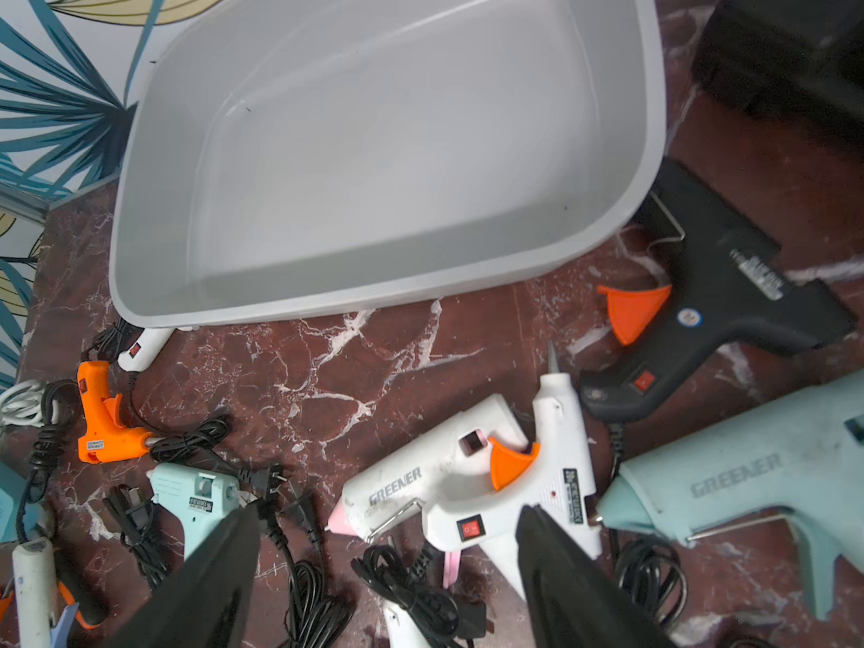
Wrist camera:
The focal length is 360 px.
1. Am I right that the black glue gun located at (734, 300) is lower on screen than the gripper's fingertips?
No.
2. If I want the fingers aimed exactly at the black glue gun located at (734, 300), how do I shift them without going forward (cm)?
The sideways and vertical offset from the gripper's axis to the black glue gun located at (734, 300) is 20.5 centimeters right and 0.1 centimeters up.
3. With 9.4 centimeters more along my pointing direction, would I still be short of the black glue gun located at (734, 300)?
yes
